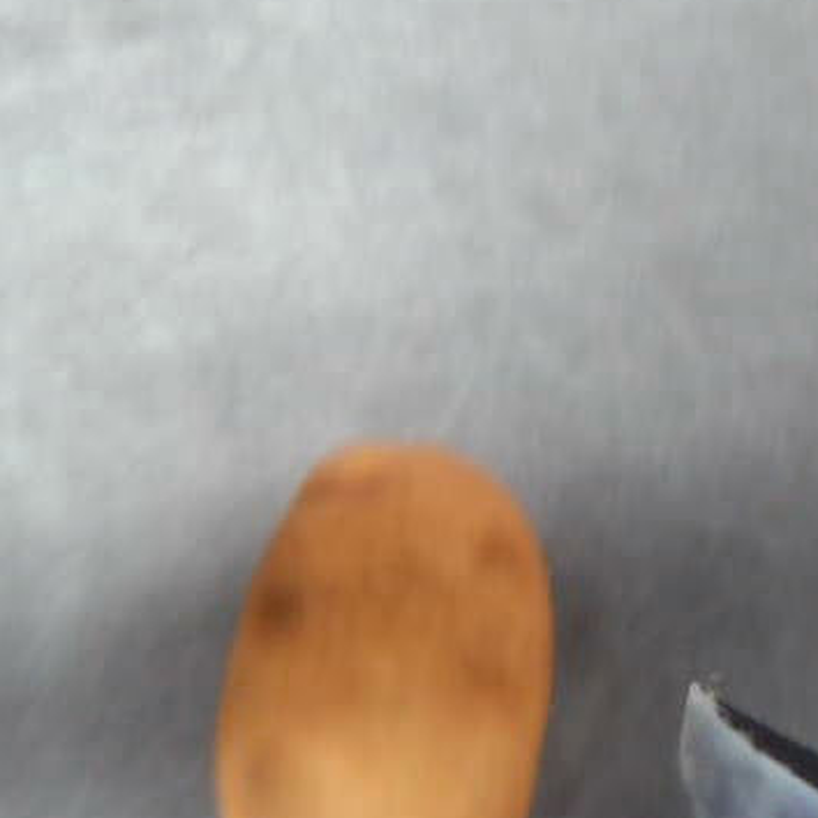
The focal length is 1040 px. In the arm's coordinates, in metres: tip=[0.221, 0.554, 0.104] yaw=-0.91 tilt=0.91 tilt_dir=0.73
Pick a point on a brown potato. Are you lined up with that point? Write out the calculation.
Brown potato: pixel (389, 668)
Spot straight below the gripper: (356, 785)
Gap right in the image ~ 0.006 m
Gap up in the image ~ 0.019 m
Image right, in the arm's axes = (cos(yaw), sin(yaw)) = (cos(-0.91), sin(-0.91)) = (0.614, -0.790)
Image up, in the arm's axes = (-sin(yaw), cos(yaw)) = (0.790, 0.614)
Move = gap right * image right + gap up * image up = 0.006 * (0.614, -0.790) + 0.019 * (0.790, 0.614) = (0.019, 0.007) m
New position = tip + move = (0.221, 0.554) + (0.019, 0.007) = (0.240, 0.561) m
Distance to move = sqrt(0.019**2 + 0.007**2) = 0.02025 m
Lined up (within 0.02 m)? 0.02025 >= 0.02, so no
